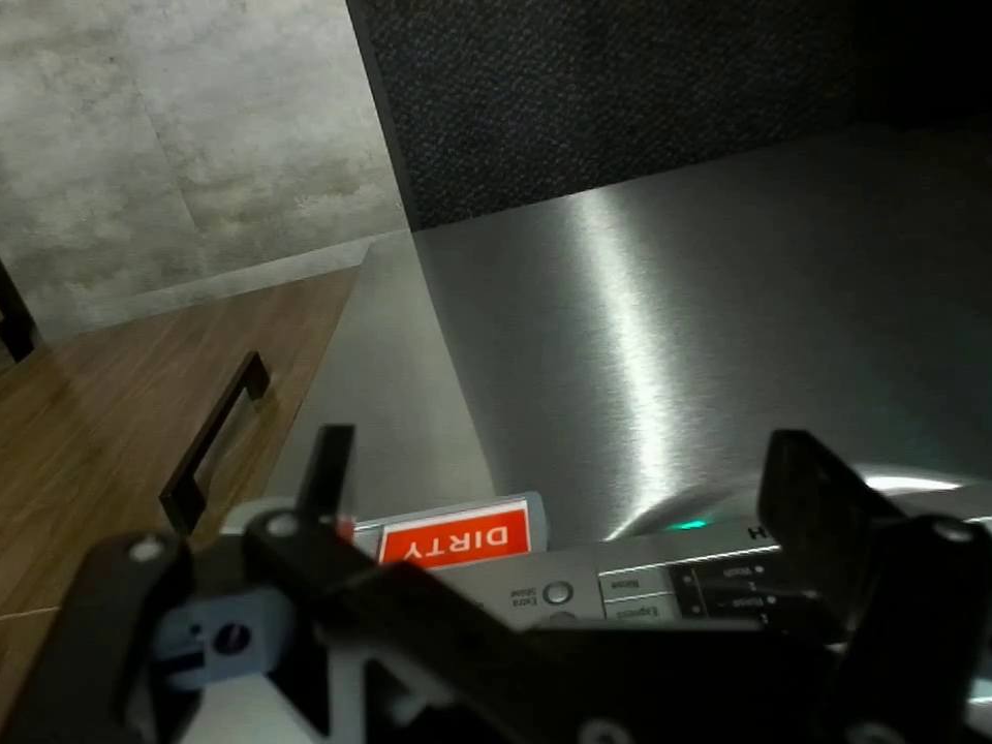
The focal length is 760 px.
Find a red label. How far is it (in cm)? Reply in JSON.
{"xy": [443, 544], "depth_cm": 39.0}
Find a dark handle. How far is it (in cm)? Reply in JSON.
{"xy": [182, 494], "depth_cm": 51.3}
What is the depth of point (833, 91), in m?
0.887
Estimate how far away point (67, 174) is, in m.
1.026
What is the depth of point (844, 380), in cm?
43.2
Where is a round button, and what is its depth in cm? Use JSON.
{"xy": [558, 590], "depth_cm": 33.0}
